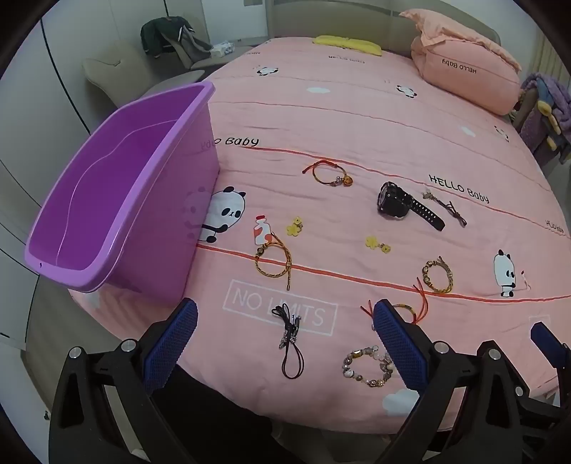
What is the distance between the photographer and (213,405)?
0.228 meters

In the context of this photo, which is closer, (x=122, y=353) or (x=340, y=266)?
(x=122, y=353)

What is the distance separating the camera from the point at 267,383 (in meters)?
0.240

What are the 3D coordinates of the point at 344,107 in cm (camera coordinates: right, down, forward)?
(17.2, -38.7, 54.8)

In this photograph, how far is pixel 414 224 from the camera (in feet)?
1.114

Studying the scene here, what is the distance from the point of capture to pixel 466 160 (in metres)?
0.441

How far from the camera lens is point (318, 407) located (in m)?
0.221

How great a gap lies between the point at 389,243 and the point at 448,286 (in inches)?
5.02

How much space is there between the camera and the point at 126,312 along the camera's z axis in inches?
11.22

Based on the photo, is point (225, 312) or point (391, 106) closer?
point (225, 312)

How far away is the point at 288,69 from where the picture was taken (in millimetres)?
736

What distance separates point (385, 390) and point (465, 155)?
0.647 meters

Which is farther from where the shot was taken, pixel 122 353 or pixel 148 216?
pixel 148 216

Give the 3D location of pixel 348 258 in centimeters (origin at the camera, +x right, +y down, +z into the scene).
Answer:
(9.3, 3.0, 31.5)

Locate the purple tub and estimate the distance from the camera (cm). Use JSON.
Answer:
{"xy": [106, 186], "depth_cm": 31.7}

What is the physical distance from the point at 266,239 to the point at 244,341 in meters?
0.156

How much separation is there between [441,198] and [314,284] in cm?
33.2

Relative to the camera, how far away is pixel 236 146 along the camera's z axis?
0.460 metres
